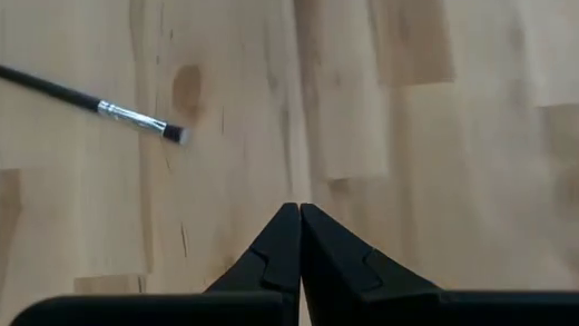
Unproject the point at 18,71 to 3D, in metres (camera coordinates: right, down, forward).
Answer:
(-0.159, -0.053, 0.199)

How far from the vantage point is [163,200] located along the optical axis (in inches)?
7.70

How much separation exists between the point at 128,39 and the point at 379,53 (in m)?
0.148

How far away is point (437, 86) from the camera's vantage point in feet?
0.681

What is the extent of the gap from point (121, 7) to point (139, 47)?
0.029m

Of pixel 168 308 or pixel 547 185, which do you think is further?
pixel 547 185

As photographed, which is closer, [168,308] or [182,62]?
[168,308]

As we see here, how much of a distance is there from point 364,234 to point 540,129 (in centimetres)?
11.4

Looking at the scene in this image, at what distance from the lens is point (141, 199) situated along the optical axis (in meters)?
0.195

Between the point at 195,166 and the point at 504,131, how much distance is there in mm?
173

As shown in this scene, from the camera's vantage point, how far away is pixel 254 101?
204mm

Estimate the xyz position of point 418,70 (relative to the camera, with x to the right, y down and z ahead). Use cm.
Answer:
(7.3, -5.3, 20.9)

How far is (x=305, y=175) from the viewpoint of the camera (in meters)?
0.199

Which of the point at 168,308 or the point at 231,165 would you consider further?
the point at 231,165

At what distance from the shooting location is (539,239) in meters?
0.197

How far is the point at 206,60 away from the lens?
207mm

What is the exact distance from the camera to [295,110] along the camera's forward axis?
0.669 ft

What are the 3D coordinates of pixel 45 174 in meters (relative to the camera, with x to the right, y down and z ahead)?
(-0.139, 0.006, 0.196)

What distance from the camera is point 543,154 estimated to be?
203 mm

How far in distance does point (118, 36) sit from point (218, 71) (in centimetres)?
6.5

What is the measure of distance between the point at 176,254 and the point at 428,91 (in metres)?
0.166
